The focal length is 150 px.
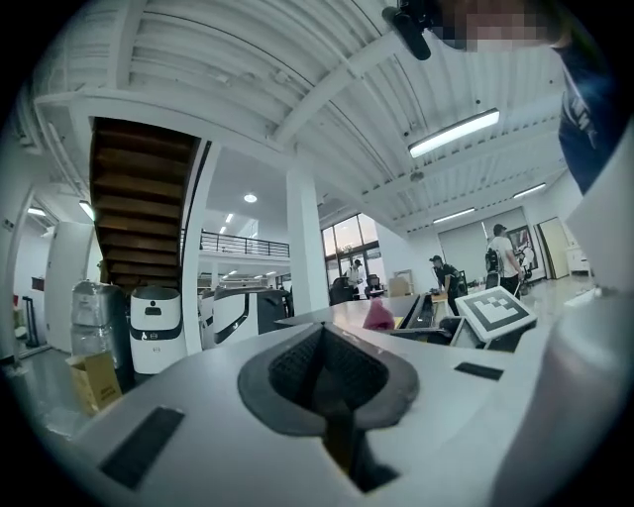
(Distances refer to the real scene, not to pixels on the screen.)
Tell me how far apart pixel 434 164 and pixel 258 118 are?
2.586 meters

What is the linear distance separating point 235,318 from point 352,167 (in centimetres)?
241.4

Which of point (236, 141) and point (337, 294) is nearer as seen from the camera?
point (236, 141)

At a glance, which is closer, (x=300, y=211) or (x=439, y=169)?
(x=300, y=211)

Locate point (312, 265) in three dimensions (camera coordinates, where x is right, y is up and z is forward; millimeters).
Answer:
(-72, -145, 1297)

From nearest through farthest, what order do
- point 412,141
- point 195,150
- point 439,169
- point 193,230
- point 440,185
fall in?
point 193,230, point 195,150, point 412,141, point 439,169, point 440,185

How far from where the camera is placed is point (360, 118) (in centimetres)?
129.3

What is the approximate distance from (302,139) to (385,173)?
148.3 cm

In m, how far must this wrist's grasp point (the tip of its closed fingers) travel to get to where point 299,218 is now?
1.350

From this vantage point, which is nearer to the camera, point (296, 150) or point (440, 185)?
point (296, 150)

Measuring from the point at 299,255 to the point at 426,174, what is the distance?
2401 mm

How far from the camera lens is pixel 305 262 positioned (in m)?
1.280

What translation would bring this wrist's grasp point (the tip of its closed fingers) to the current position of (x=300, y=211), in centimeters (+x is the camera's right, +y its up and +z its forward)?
(-20.1, 41.8, 129.2)

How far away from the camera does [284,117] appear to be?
4.001 ft

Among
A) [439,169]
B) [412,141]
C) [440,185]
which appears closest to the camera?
[412,141]

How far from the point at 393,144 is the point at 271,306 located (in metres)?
2.462

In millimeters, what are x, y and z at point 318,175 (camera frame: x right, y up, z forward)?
(-30, 952, 1816)

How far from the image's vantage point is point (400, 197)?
297.8 cm

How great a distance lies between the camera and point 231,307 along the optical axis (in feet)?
3.795

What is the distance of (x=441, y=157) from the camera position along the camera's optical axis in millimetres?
1789

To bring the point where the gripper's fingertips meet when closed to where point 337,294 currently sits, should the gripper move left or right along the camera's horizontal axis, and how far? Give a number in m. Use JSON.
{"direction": "right", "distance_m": 0.255}

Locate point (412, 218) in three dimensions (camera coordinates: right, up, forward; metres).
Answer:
(2.651, 0.898, 3.886)

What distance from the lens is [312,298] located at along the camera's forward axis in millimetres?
1206

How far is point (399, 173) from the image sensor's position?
7.334 ft

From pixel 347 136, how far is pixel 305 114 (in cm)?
64.8

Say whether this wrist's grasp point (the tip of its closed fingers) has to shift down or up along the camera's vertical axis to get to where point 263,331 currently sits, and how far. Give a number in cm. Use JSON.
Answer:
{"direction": "down", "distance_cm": 72.0}

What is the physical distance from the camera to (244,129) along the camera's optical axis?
41.93 inches
